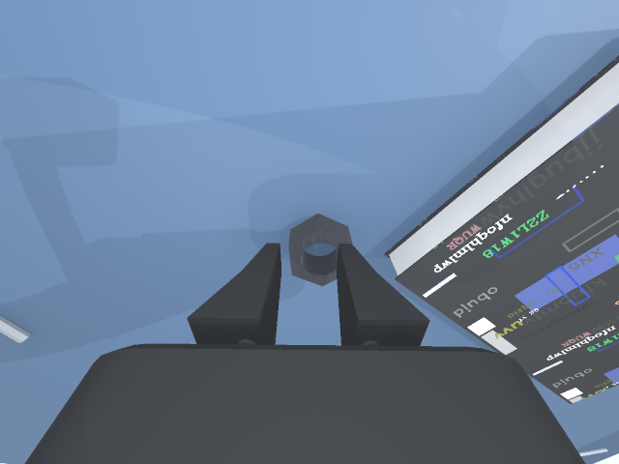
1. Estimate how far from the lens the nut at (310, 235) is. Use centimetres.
about 13.4 cm
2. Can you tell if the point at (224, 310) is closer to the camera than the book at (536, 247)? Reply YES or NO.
YES
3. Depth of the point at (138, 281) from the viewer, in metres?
about 0.170 m
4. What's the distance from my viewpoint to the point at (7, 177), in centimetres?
about 13.4 cm
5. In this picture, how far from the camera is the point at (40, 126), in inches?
about 4.8 in
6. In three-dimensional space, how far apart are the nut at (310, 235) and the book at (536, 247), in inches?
about 4.3 in
